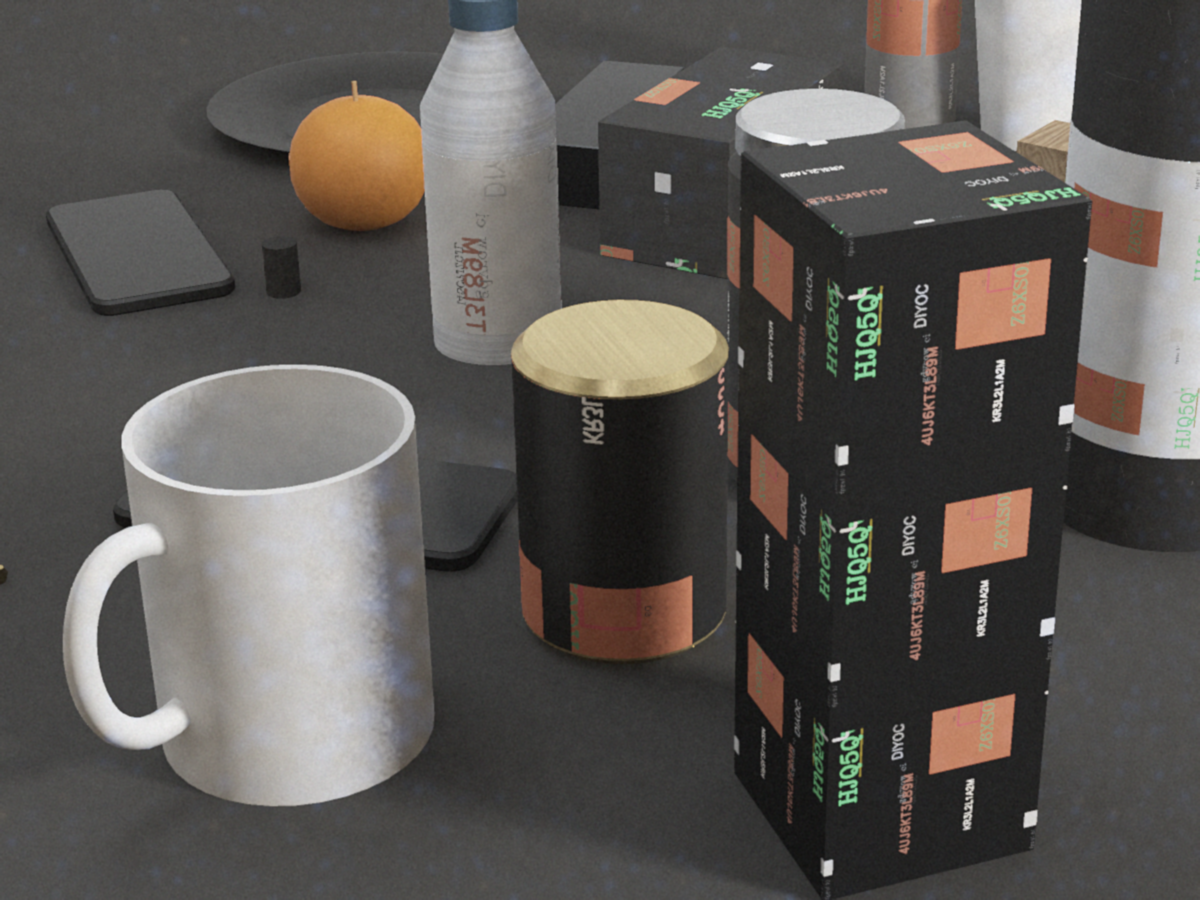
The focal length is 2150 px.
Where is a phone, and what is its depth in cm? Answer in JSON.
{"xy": [138, 252], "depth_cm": 108.3}
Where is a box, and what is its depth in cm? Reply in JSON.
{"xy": [901, 494], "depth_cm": 57.8}
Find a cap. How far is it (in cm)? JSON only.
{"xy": [281, 267], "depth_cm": 103.9}
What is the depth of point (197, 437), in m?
0.707
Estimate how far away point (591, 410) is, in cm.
70.3
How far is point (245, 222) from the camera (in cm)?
114.0
